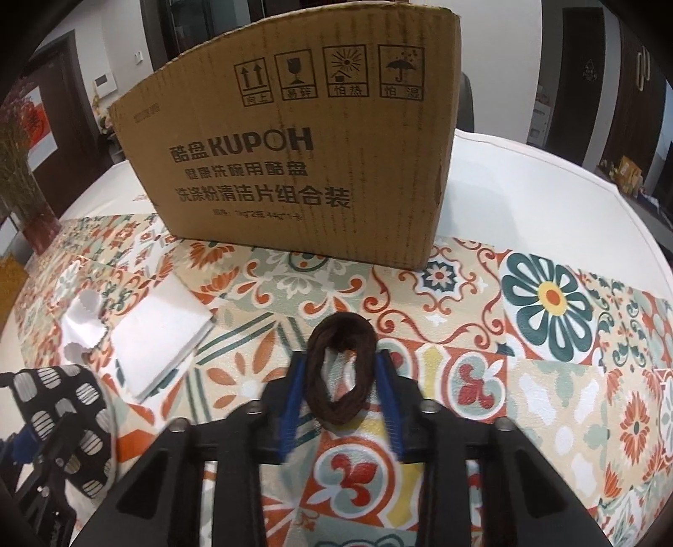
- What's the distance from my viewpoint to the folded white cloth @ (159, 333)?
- about 146 millimeters
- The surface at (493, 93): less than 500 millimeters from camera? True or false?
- false
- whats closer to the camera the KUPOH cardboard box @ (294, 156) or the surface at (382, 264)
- the KUPOH cardboard box @ (294, 156)
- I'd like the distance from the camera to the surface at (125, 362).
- about 133 millimeters
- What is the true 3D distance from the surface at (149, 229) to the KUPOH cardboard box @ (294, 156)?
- about 234 millimeters
